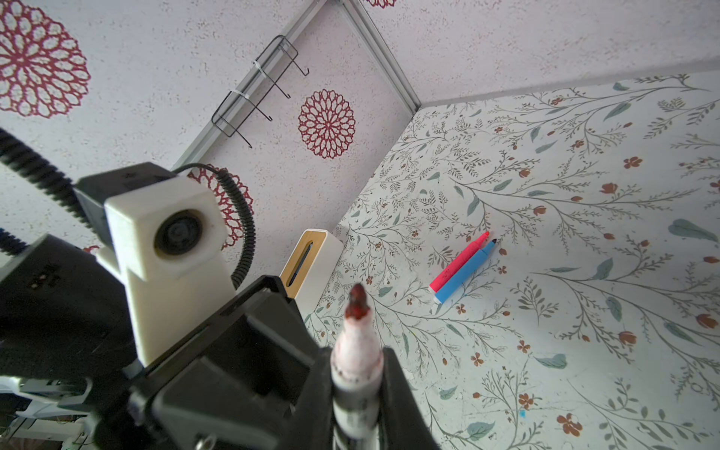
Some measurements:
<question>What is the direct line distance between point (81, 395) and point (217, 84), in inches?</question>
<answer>22.8 in.</answer>
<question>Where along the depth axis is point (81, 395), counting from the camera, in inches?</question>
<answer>5.9 in.</answer>
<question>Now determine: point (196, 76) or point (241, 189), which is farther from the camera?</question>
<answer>Point (241, 189).</answer>
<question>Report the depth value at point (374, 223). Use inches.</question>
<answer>23.5 in.</answer>
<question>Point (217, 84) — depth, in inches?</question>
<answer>22.1 in.</answer>
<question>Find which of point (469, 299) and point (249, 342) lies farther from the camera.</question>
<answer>Point (469, 299).</answer>
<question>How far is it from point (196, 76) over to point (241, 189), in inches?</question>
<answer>9.6 in.</answer>
